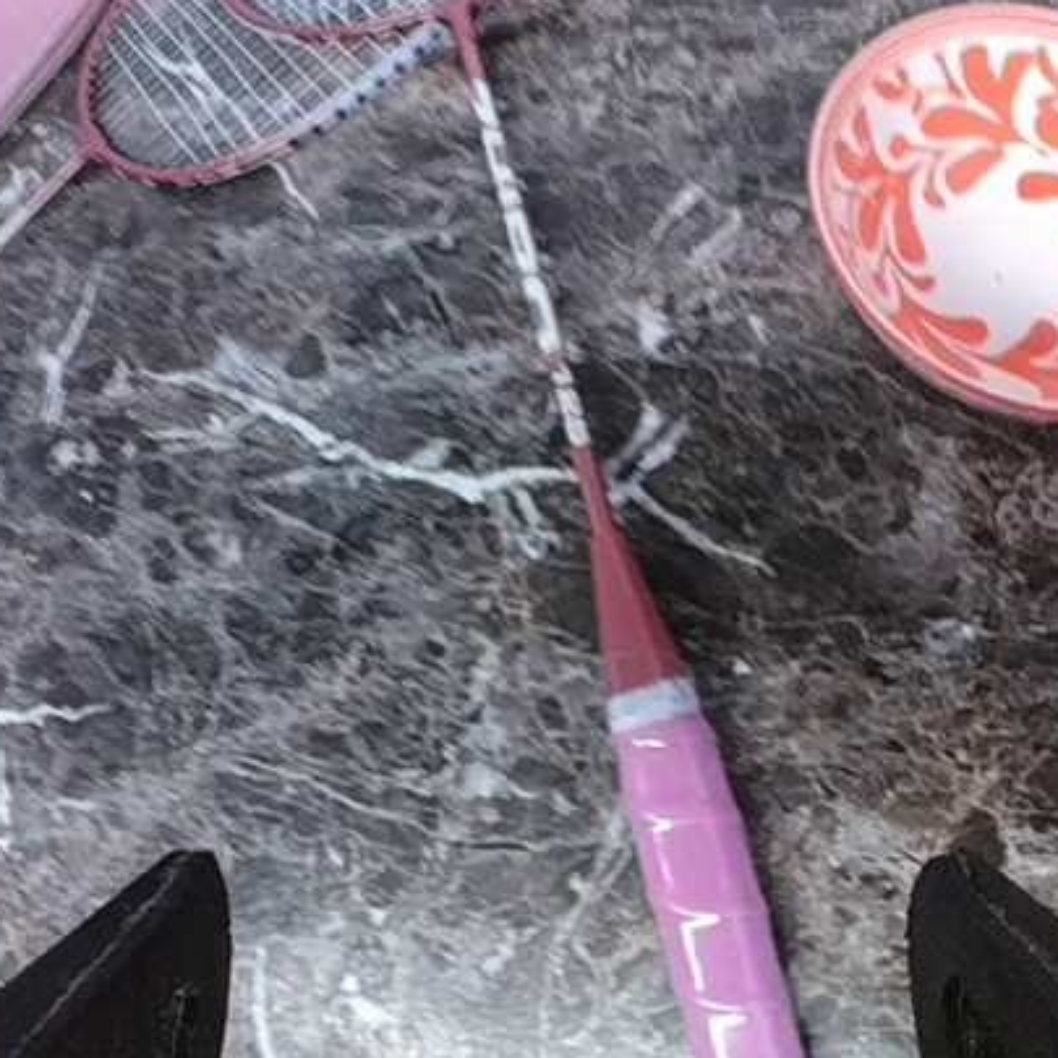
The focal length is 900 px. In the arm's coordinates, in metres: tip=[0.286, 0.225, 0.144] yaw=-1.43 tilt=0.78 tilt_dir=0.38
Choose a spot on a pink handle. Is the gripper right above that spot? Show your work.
Pink handle: at (690, 839)
Spot straight below the gripper: (681, 819)
Error right in the picture ≈ 0.001 m
Error up in the picture ≈ -0.005 m
Picture right, in the arm's axes = (cos(yaw), sin(yaw)) = (cos(-1.43), sin(-1.43)) = (0.140, -0.990)
Picture up, in the arm's axes = (-sin(yaw), cos(yaw)) = (0.990, 0.140)
Move = error right × picture right + error up × picture up = 0.001 × (0.140, -0.990) + (-0.005) × (0.990, 0.140) = (-0.005, -0.002) m
New position = tip + move = (0.286, 0.225) + (-0.005, -0.002) = (0.281, 0.223) m
Length of the move = √((-0.005)² + (-0.002)²) = 0.005 m
Lined up (within 0.02 m)? 0.005 < 0.02, so yes
